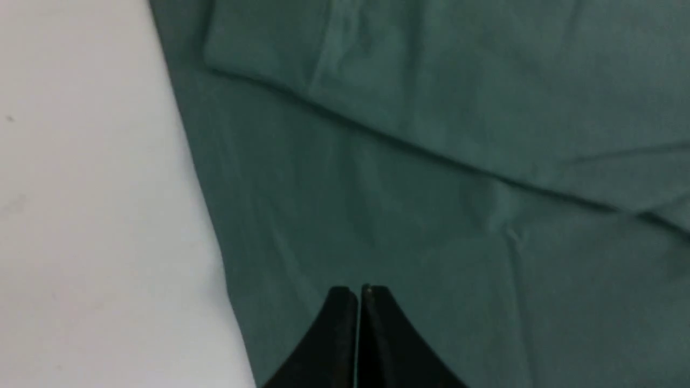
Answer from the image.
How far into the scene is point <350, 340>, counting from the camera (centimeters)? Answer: 8.9 cm.
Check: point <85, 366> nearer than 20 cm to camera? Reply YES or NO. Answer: NO.
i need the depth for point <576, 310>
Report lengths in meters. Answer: 0.256 m.
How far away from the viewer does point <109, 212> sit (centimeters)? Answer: 26.7 cm.
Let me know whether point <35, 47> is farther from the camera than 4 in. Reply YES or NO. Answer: YES.
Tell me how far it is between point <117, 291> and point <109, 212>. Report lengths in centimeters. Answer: 4.7 cm.
